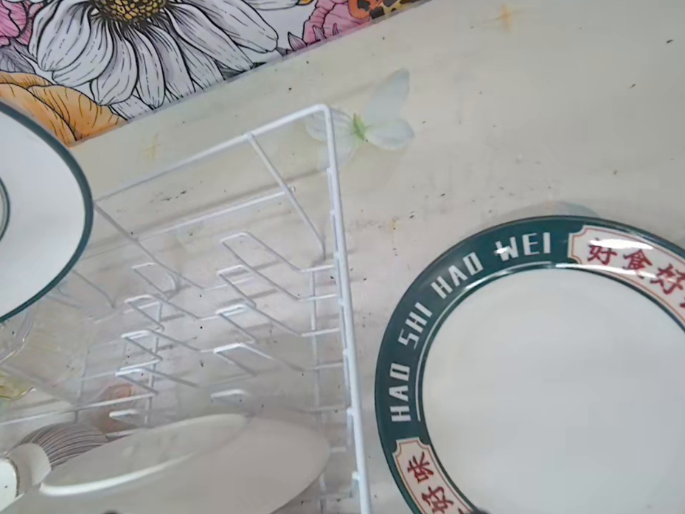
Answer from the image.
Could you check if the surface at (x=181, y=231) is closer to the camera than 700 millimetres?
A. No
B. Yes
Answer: B
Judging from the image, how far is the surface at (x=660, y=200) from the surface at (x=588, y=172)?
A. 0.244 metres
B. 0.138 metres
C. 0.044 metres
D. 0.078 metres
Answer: C
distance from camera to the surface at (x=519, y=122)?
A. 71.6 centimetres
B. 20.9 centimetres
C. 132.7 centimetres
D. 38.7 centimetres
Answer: D
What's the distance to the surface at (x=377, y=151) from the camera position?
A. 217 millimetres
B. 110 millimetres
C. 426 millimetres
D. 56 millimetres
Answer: C
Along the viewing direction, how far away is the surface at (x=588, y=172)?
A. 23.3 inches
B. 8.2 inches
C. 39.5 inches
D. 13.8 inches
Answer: D
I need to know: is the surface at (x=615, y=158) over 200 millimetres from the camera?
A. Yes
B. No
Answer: A
